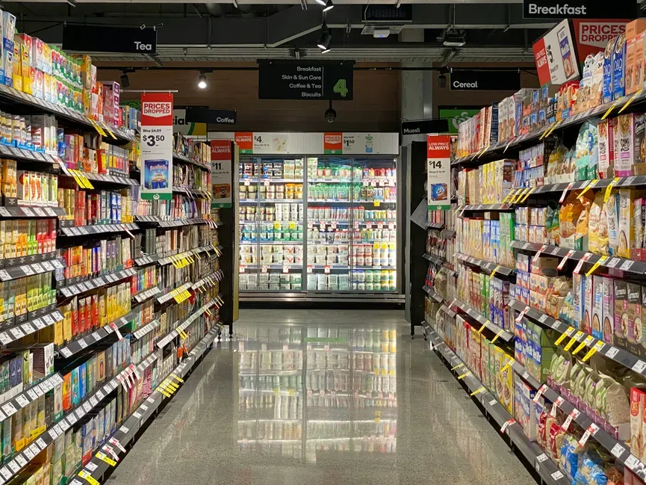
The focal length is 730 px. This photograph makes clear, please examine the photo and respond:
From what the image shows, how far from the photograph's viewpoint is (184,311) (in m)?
7.53

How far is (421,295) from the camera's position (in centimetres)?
1004

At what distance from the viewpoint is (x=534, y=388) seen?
4.84 metres

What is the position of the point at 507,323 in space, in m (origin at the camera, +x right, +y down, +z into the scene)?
(1.41, 0.62, 5.61)

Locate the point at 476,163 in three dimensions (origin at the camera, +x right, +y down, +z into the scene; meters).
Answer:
(1.64, -0.84, 7.82)

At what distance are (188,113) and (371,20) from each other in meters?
4.31

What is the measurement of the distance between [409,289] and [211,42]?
4.44m

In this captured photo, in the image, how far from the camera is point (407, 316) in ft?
35.7

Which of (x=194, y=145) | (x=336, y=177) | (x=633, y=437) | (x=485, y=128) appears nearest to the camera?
(x=633, y=437)

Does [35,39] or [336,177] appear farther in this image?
[336,177]

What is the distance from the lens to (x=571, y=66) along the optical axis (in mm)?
4645

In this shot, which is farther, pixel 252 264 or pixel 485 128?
pixel 252 264

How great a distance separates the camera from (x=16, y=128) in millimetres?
3406

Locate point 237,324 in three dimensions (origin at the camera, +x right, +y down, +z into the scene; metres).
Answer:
(-1.30, 1.25, 11.03)

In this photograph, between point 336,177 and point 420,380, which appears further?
point 336,177

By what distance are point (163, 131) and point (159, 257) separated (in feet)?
3.74

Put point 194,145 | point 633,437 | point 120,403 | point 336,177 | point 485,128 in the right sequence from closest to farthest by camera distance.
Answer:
point 633,437
point 120,403
point 485,128
point 194,145
point 336,177

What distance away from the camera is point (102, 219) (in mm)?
4821

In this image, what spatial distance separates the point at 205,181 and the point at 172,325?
2376mm

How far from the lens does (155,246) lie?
626 centimetres

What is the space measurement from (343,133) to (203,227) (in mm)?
4466

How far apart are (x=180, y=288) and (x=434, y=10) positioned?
509 cm

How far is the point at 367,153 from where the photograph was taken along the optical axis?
1265 cm
